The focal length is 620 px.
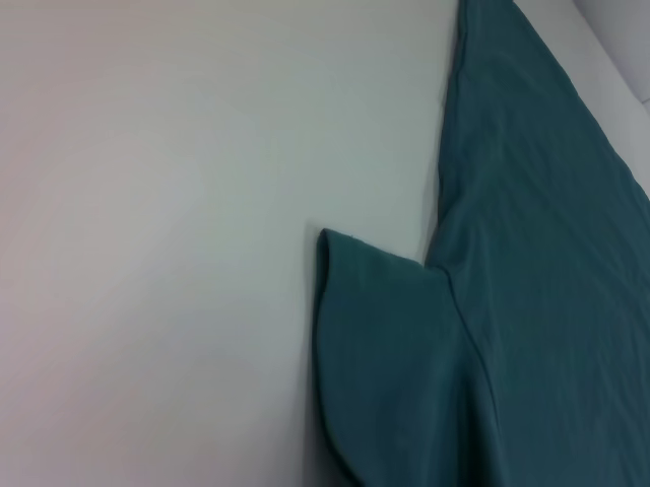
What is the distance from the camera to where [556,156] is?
20.88 inches

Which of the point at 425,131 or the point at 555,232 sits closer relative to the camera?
the point at 425,131

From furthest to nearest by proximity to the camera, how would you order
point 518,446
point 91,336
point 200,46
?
point 518,446, point 200,46, point 91,336

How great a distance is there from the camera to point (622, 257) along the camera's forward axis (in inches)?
22.19

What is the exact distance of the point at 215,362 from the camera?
7.47 inches

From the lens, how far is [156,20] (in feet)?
0.755

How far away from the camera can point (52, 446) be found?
14.6 cm

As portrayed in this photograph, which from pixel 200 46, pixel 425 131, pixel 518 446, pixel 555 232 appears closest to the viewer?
pixel 200 46

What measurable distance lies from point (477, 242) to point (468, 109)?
121 mm

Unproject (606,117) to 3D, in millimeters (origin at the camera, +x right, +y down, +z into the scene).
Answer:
(345, -157, 749)

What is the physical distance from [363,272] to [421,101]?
158 mm

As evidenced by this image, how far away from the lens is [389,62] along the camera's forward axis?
1.198 ft

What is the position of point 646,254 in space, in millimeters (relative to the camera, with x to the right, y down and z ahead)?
(332, 7, 633)

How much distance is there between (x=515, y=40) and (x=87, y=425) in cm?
52.4

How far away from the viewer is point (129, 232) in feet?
0.606

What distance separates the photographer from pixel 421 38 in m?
0.417

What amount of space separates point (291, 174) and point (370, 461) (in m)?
0.116

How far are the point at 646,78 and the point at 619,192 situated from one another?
39.8 centimetres

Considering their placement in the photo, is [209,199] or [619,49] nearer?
[209,199]

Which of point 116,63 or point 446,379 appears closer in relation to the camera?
point 116,63

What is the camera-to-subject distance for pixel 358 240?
0.883 ft

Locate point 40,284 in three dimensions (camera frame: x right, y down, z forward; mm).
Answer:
(-71, 9, 159)

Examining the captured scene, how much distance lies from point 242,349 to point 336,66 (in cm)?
17.5
